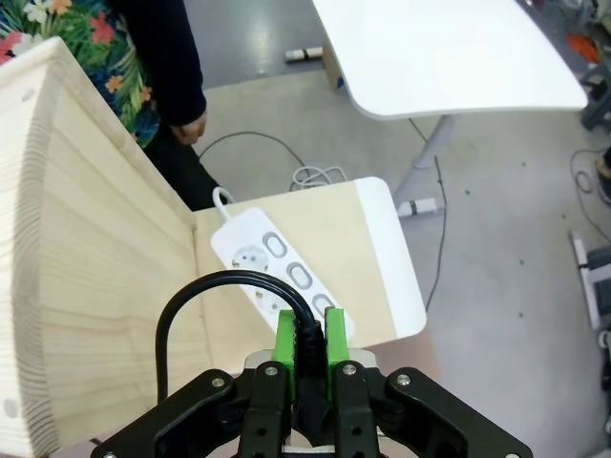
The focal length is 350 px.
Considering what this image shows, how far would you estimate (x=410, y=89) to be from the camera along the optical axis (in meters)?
0.552

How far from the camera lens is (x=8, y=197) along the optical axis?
102mm

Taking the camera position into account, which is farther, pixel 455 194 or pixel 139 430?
pixel 455 194

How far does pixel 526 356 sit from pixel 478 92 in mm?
1235

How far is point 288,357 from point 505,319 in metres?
1.499

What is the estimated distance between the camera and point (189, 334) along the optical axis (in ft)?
1.020

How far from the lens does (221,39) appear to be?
175.2cm

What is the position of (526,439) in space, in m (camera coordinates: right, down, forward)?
(0.992, 0.905, 1.129)

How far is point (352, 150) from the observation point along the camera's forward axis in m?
1.526

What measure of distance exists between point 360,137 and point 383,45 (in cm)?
96.9

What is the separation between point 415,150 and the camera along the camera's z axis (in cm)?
154.0

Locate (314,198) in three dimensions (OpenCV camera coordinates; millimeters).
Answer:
(11, -47, 415)

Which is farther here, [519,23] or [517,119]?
[517,119]

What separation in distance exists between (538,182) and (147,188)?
1.829 meters

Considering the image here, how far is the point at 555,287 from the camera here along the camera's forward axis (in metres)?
1.331

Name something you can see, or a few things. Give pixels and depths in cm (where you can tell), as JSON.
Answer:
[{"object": "long thin black cable", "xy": [229, 275]}, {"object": "white plastic power strip", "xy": [271, 250], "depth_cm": 35.9}]

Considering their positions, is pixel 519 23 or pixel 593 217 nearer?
pixel 519 23

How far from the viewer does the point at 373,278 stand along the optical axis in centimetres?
38.7
